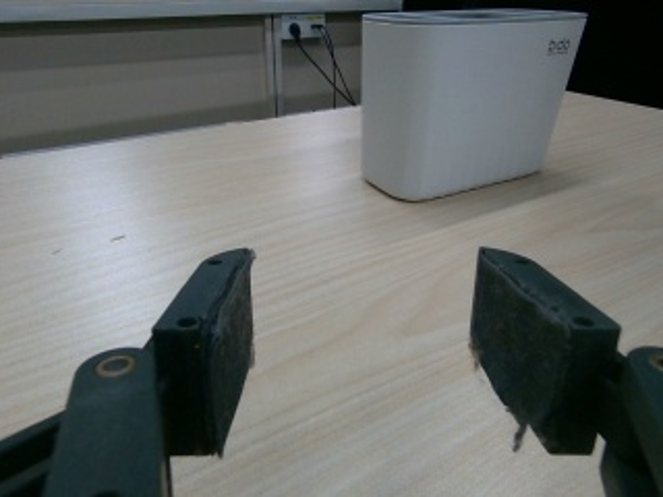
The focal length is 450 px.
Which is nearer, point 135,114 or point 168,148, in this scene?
point 168,148

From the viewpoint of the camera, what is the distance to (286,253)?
9.84 inches

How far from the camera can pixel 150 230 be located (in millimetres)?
271

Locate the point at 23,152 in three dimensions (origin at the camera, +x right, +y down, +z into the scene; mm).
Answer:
(-897, -281, 1293)

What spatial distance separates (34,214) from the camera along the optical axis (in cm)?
28.7

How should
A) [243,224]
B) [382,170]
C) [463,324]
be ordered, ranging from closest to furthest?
[463,324] → [243,224] → [382,170]

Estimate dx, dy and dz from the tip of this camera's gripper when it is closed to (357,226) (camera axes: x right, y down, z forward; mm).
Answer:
(7, -21, 166)

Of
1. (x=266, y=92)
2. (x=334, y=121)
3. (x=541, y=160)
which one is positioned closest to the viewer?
(x=541, y=160)

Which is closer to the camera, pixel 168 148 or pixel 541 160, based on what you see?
pixel 541 160

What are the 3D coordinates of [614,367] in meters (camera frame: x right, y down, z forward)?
(0.044, 0.018, 0.070)

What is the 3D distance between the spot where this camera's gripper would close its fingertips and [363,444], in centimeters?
6.8

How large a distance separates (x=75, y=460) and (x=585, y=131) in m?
0.532

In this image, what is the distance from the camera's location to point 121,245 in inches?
10.09

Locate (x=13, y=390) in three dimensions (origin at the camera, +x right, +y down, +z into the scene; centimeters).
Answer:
(-11.9, 5.3, 16.5)

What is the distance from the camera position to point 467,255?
0.252 metres

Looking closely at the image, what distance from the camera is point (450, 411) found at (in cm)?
16.1

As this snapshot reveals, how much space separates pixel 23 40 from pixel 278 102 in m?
0.781

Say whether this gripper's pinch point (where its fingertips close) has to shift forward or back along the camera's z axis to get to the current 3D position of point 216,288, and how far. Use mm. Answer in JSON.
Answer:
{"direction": "back", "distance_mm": 31}

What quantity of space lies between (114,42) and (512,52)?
1.354 m

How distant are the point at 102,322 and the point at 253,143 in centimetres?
25.2

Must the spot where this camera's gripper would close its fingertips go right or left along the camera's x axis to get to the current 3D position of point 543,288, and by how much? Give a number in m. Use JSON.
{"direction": "right", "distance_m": 0.030}

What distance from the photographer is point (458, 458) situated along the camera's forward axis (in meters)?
0.146

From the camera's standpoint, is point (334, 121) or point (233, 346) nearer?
point (233, 346)

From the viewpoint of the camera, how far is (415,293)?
0.727 ft

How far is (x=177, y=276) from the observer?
23.0cm

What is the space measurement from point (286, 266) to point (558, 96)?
0.762 ft

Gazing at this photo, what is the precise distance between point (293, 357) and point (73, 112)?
4.714ft
